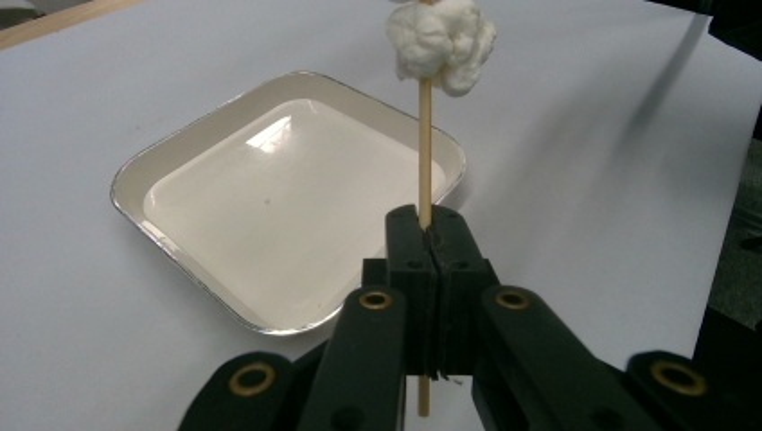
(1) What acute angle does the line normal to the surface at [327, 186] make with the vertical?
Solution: about 1 deg
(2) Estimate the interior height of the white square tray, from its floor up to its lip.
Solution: about 1.5 cm
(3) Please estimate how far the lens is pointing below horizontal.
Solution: about 51 deg
